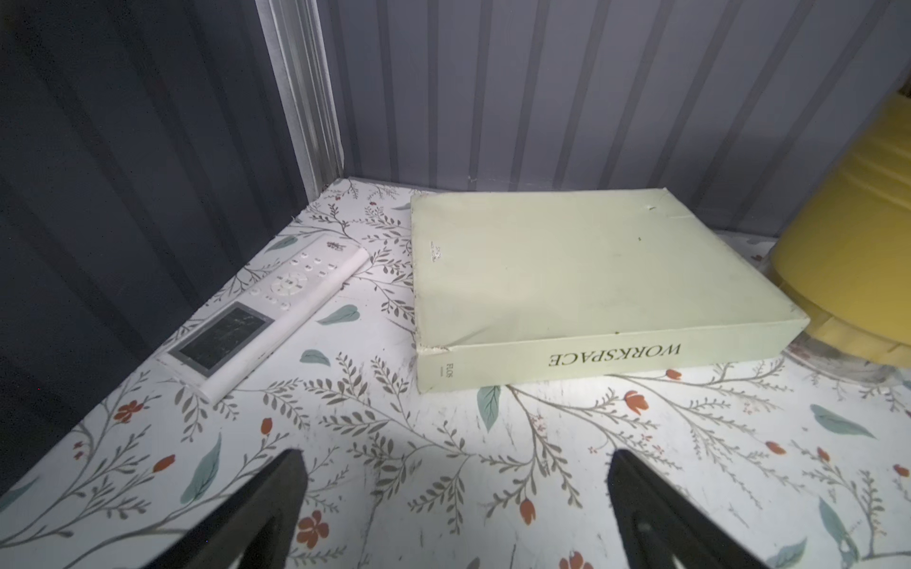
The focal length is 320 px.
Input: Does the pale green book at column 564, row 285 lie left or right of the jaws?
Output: right
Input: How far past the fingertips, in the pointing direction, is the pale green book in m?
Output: roughly 0.143 meters
